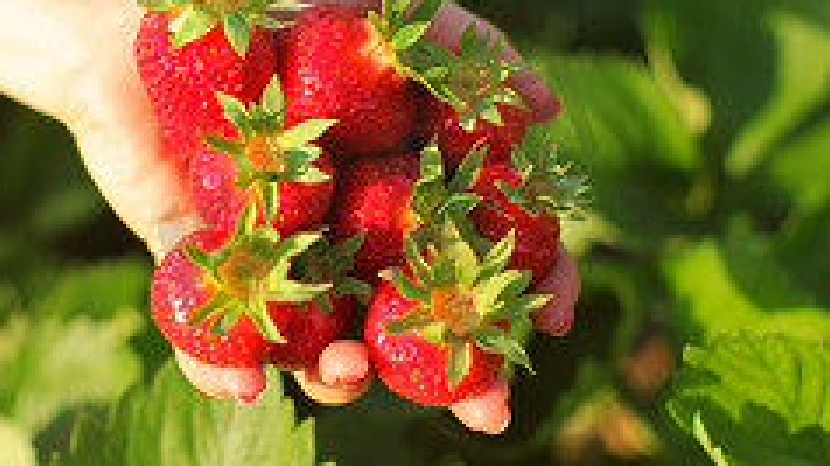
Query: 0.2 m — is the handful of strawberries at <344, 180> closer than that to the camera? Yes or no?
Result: No
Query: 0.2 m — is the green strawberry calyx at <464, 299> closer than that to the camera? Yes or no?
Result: No
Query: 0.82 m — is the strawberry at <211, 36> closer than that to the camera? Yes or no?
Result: Yes
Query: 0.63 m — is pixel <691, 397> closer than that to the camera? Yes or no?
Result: Yes
